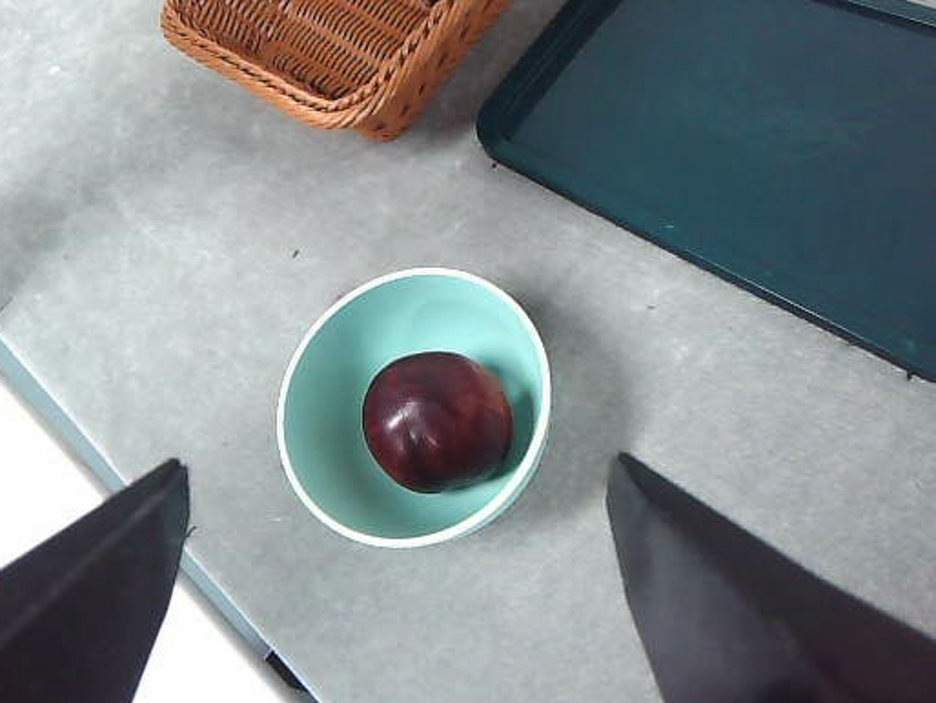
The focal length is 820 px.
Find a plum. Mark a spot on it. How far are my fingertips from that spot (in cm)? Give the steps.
Where the fingertips would meet: at (403, 484), depth ≈ 12.3 cm
Plum: at (437, 421), depth ≈ 32.6 cm
Ahead = object depth − fingertip depth = 32.6 − 12.3 = 20.3 cm
Right of the fingertips ≈ 1.5 cm
Down from the fingertips ≈ 2.4 cm
Distance = √(ahead² + right² + down²) = √(20.3² + 1.5² + 2.4²) = 20.5 cm
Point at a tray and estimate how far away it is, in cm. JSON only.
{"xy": [749, 126], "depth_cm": 39.5}
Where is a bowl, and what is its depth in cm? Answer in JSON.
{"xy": [326, 399], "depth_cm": 37.5}
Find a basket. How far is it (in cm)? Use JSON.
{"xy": [346, 8], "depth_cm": 53.1}
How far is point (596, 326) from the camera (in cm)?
38.3
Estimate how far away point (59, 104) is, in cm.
61.1
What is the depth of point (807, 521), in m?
0.316
